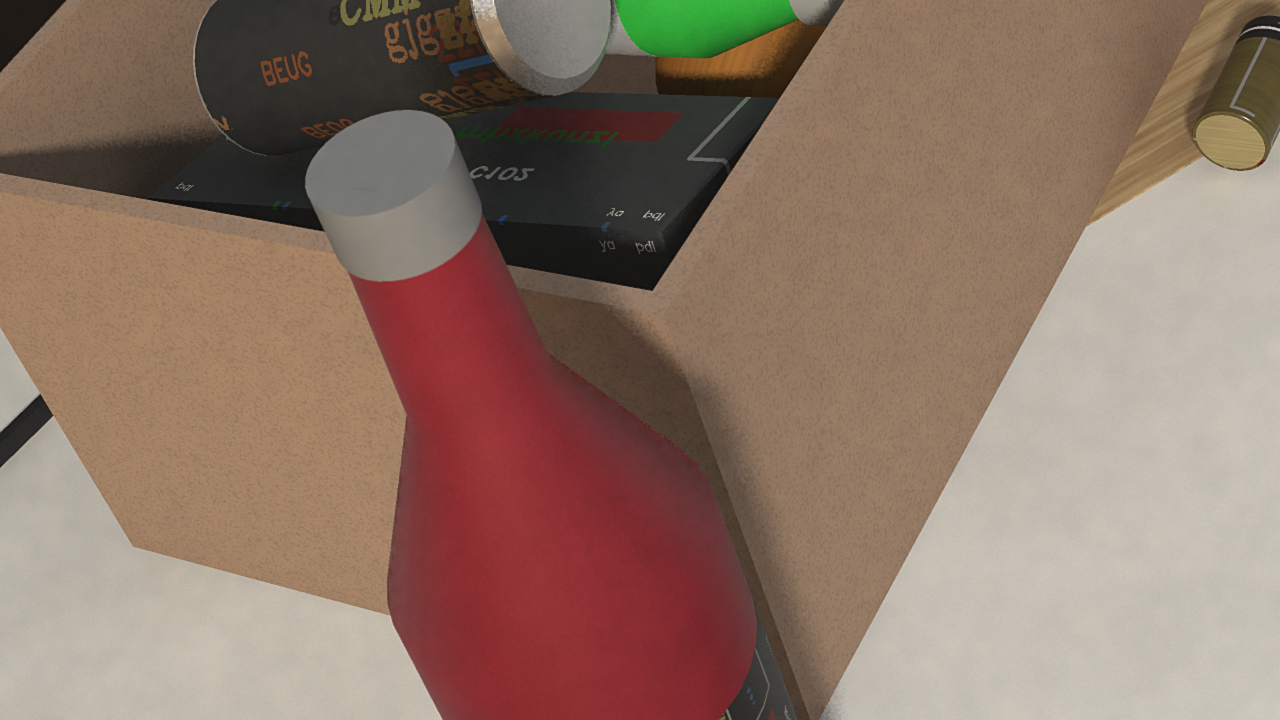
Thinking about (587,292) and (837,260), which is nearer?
(587,292)

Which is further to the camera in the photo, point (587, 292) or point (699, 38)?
point (699, 38)

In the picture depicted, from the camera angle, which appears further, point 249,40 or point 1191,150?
point 1191,150

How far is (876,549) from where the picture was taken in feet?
2.551

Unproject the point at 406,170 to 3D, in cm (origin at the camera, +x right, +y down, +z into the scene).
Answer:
(-4.4, -3.6, 49.8)

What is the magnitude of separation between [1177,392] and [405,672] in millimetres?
254

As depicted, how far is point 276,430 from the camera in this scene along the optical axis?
0.784 m

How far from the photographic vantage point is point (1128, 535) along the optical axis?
782 mm

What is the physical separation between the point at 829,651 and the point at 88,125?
0.285 m

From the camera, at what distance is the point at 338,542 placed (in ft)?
2.682

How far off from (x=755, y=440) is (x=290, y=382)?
14.4cm

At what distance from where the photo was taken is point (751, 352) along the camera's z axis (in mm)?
689

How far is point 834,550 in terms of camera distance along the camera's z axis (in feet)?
2.471

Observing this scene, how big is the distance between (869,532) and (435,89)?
7.08 inches

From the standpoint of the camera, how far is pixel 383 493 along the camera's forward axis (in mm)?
781

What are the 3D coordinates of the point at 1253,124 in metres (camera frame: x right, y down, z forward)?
(0.199, -0.076, 0.859)

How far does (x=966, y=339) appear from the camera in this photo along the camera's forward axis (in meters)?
0.808
